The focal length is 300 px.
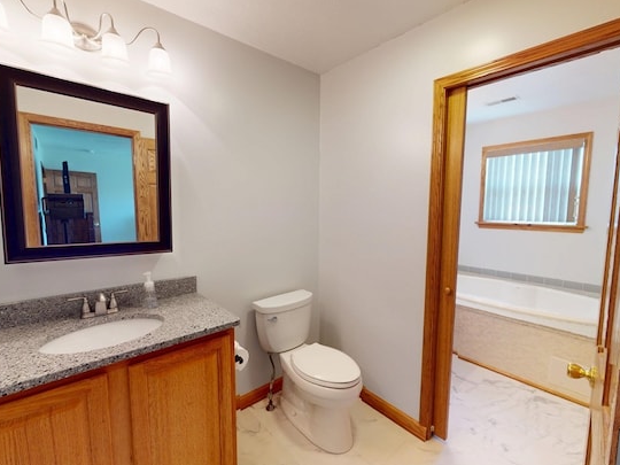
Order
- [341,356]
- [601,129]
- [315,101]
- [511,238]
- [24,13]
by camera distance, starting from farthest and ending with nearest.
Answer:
[511,238]
[601,129]
[315,101]
[341,356]
[24,13]

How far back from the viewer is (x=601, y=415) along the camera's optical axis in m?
0.62

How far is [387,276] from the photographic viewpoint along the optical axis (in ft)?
6.29

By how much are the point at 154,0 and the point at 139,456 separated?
2.01 meters

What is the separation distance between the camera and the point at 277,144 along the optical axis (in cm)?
205

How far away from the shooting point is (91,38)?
135cm

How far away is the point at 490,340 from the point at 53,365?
2778 millimetres

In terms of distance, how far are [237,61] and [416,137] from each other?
1.15 meters

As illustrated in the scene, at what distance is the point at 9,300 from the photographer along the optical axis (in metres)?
1.26

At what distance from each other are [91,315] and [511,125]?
3.96 m

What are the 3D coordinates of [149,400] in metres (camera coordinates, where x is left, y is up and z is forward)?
(0.60, -0.63, 1.15)

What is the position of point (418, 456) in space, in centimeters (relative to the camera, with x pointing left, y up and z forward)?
(-60, -123, 166)

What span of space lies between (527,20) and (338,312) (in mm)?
1937

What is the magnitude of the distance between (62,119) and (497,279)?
3.89m

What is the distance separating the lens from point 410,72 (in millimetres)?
1720

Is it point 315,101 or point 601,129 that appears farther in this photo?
point 601,129

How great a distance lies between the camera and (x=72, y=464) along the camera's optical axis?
3.31 ft

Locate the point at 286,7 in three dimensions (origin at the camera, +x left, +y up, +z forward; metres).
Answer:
(0.11, 1.12, 1.52)

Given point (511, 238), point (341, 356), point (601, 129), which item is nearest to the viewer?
point (341, 356)

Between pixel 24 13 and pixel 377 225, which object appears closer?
pixel 24 13

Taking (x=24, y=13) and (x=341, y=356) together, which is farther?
(x=341, y=356)

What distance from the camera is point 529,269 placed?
123 inches

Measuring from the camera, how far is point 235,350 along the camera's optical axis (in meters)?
1.43
